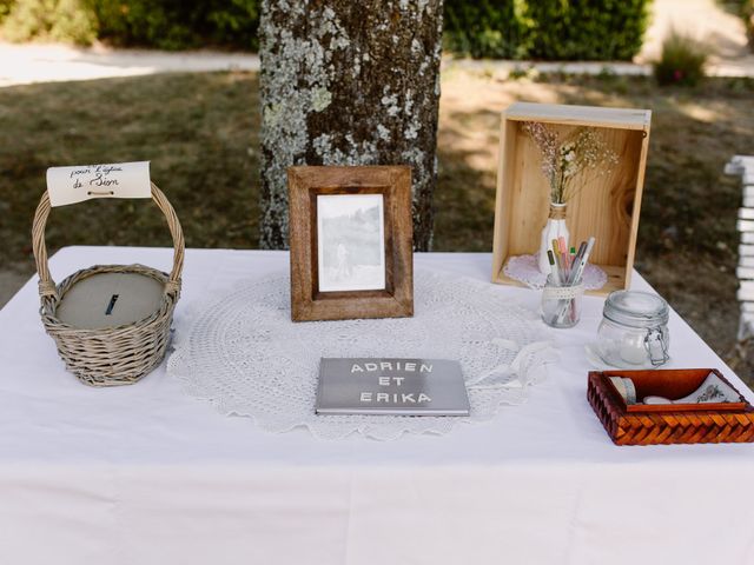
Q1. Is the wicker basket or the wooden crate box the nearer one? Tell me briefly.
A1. Going with the wicker basket.

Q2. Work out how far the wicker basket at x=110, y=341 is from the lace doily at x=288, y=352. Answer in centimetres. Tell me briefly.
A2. Roughly 36 cm.

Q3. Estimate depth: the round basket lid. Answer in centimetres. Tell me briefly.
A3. Around 228 cm.

